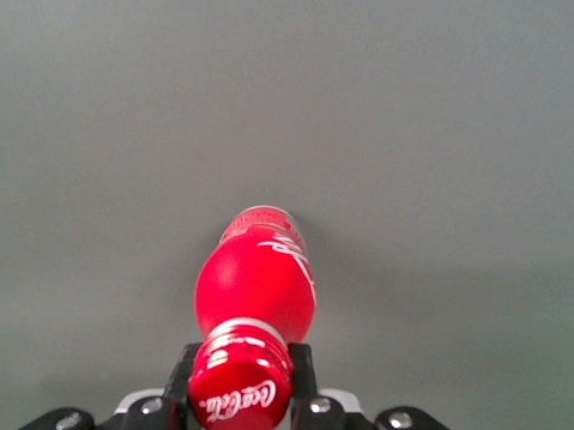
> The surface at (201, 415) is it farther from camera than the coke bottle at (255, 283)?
Nope
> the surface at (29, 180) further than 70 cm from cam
Nope
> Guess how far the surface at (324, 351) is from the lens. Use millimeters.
Roughly 348 mm
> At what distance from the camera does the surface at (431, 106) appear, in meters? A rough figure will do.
Roughly 0.32 m
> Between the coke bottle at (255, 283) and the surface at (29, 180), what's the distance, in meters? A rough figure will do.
Roughly 0.22 m
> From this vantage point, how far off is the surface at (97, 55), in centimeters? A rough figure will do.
Roughly 30 cm
